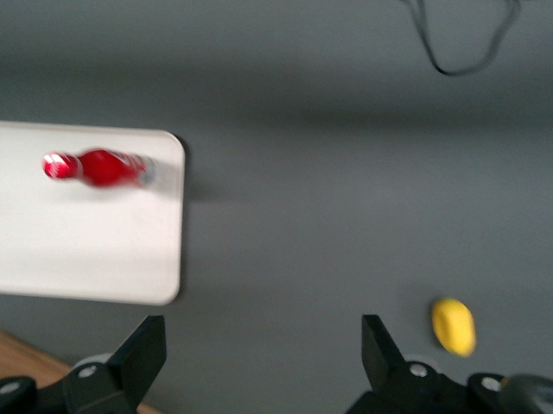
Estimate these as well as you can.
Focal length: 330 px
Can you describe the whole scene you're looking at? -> I'm looking down at a grey surface with a white tray on the left that has a small red bottle lying on it. A small yellow object sits by itself on the right, and a dark cable hangs in a loop at the top. My black gripper fingers are visible along the bottom edge.
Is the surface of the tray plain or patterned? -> Plain, with no pattern
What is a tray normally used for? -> It is used for holding or carrying items together.
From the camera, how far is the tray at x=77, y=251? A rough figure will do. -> roughly 0.52 meters
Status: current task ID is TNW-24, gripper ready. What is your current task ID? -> TNW-24
